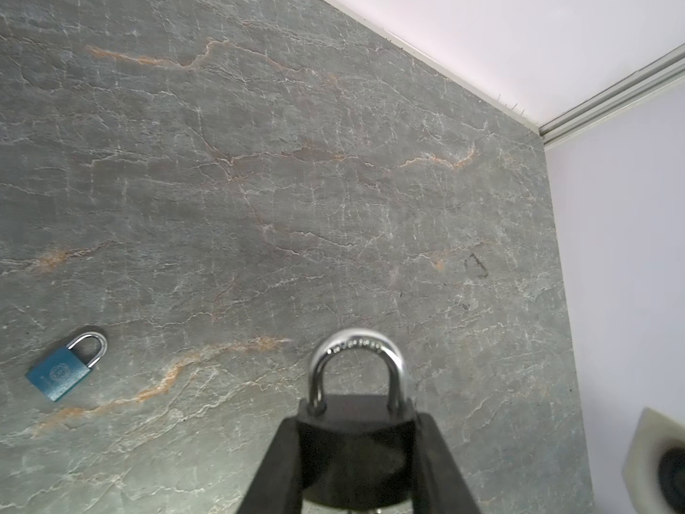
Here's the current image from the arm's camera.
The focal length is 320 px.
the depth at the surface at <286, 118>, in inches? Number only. 13.9
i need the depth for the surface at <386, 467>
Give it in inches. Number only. 3.3
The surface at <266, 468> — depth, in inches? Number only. 2.9
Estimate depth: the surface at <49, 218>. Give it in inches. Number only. 9.3
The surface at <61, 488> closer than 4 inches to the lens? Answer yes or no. no
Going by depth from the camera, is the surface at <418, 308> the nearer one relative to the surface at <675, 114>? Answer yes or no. yes
